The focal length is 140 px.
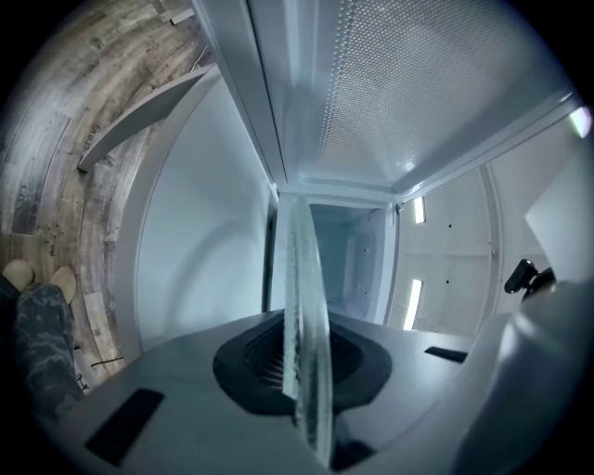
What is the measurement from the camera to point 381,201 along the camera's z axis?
0.234 meters

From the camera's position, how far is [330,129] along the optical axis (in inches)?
4.16

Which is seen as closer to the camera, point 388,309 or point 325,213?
point 388,309

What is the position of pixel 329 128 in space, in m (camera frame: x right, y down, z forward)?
(0.029, -0.097, 0.104)

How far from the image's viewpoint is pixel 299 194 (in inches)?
9.56

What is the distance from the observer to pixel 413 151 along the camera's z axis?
0.109 meters

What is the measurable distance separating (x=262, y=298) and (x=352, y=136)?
28.6 cm

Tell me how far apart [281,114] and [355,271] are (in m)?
0.432

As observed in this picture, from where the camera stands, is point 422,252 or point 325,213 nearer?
point 325,213

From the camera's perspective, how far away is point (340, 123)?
0.098 meters

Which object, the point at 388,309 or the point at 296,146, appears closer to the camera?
the point at 296,146

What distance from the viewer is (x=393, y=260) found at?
239 mm

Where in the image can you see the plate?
[304,306]

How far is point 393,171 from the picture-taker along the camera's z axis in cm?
15.1

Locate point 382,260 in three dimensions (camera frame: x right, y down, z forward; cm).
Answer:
(16.4, 4.3, 24.2)

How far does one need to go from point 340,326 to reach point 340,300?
1.533 ft

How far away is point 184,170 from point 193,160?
0.41 inches

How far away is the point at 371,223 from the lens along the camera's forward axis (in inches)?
11.88
